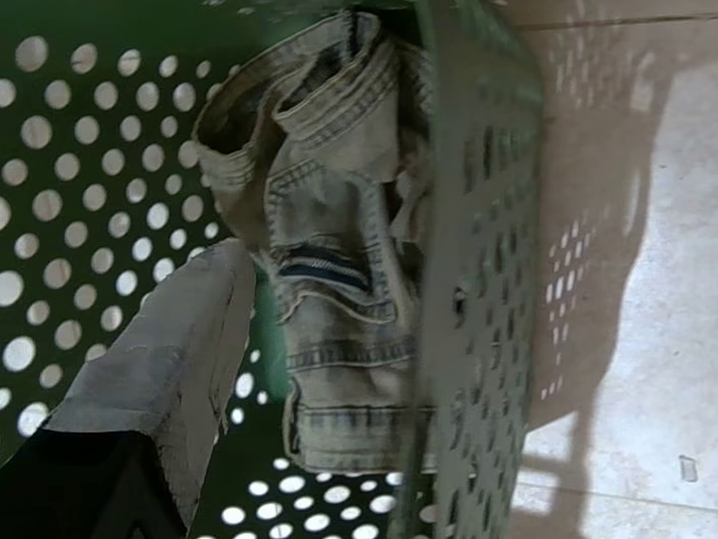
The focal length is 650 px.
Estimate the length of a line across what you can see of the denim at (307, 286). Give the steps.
Physical size: about 28.3 cm
Opposite edges: (302, 466), (315, 25)
Size in the image = sqrt((315 - 302)^2 + (466 - 25)^2) = 441 px
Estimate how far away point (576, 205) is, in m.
0.444
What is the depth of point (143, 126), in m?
0.414
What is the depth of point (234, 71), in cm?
44.5
